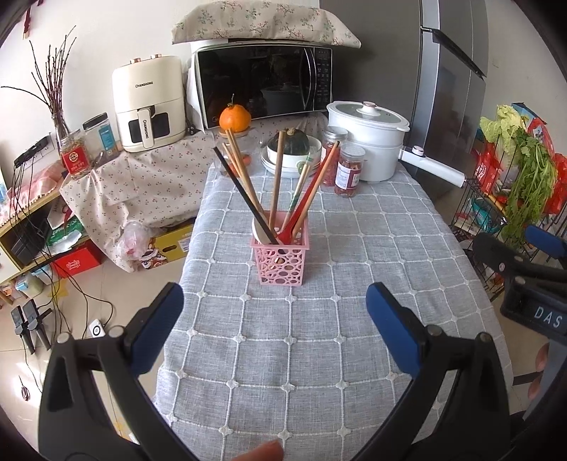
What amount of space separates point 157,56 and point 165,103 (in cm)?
17.6

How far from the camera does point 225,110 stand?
0.48 metres

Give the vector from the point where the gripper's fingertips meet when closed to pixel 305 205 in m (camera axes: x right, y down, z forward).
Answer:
(0.046, -0.060, 0.179)

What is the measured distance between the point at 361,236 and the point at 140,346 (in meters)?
0.42

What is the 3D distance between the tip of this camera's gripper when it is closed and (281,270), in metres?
0.19

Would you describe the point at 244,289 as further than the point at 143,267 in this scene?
No

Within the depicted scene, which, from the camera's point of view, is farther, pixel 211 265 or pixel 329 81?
pixel 329 81

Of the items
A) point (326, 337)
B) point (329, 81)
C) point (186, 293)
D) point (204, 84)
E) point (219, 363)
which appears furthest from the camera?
point (329, 81)

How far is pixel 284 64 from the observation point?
0.54 meters

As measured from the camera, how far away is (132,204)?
60.7 centimetres

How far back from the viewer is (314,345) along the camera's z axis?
26.6 cm

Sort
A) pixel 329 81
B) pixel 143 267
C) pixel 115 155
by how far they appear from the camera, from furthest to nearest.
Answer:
1. pixel 143 267
2. pixel 329 81
3. pixel 115 155

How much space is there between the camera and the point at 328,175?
527 mm

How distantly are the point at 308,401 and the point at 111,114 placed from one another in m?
0.90

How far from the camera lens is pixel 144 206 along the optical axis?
63.2cm

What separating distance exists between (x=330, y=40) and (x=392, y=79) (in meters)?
0.26

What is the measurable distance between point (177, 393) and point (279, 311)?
197 mm

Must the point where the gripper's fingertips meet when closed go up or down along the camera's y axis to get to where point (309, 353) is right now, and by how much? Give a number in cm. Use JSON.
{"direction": "down", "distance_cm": 14.3}

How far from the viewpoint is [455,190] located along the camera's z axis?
1054 millimetres

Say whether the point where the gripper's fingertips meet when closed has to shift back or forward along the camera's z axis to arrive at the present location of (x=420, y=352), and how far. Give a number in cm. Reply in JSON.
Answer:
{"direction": "back", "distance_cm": 7.6}

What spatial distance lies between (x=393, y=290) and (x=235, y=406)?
0.30 m

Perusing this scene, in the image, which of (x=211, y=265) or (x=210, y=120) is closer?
(x=211, y=265)

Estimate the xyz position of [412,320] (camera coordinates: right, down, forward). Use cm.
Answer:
(5.7, 4.0, 6.9)

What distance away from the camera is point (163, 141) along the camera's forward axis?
579 mm

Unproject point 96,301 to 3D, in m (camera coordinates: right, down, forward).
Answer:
(-0.702, 0.310, 0.607)

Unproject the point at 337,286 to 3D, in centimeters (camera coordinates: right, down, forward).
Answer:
(10.4, 10.3, 33.7)

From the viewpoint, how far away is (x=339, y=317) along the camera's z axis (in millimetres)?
294
